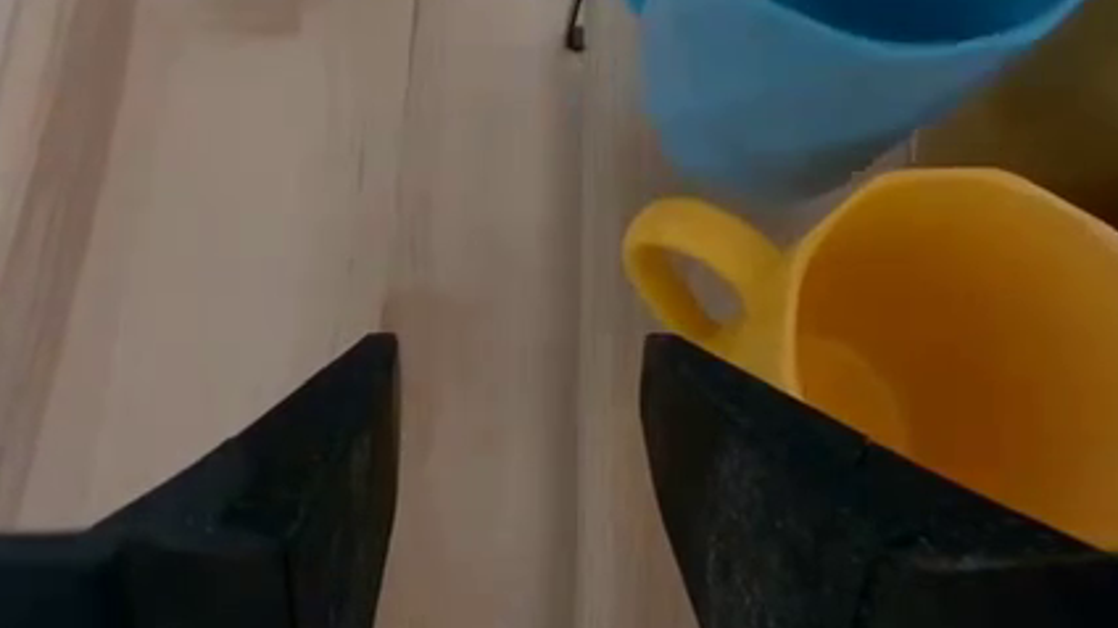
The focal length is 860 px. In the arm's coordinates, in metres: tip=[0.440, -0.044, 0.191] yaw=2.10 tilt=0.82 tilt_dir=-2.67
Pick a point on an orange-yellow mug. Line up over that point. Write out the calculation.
Orange-yellow mug: at (963, 317)
Spot straight below the gripper: (457, 556)
Error right in the image ~ 0.124 m
Error up in the image ~ 0.046 m
Image right, in the arm's axes = (cos(yaw), sin(yaw)) = (cos(2.10), sin(2.10)) = (-0.505, 0.863)
Image up, in the arm's axes = (-sin(yaw), cos(yaw)) = (-0.863, -0.505)
Move = error right * image right + error up * image up = 0.124 * (-0.505, 0.863) + 0.046 * (-0.863, -0.505) = (-0.102, 0.084) m
Goal = tip + move = (0.440, -0.044) + (-0.102, 0.084) = (0.338, 0.040) m
Distance to move = sqrt((-0.102)**2 + 0.084**2) = 0.132 m
Lined up before the move (within 0.02 m)? 0.132 >= 0.02, so no
